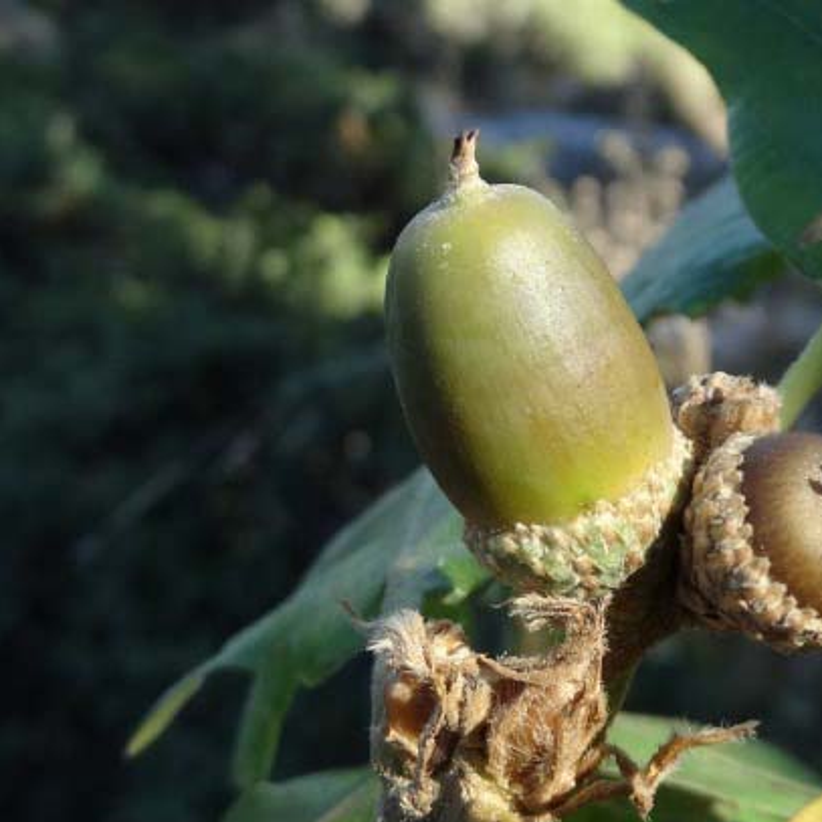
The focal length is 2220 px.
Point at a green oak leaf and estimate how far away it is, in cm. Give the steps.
Position in the image: (322, 623)
Edge pixels: (128, 752), (451, 509)
Size in the image = √((451 − 128)² + (752 − 509)²) = 404 px
True size ≈ 2.7 cm
Depth = focal length × true size / size in the image = 2220 × 2.7 / 404 = 14.8 cm
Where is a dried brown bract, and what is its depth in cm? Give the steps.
Position in the image: (491, 705)
Edge pixels: (376, 711), (604, 699)
Size in the image = √((604 − 376)² + (711 − 699)²) = 228 px
True size ≈ 1.1 cm
Depth = focal length × true size / size in the image = 2220 × 1.1 / 228 = 10.7 cm
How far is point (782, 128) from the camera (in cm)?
14.0
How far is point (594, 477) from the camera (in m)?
0.110
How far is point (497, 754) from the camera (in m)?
0.107
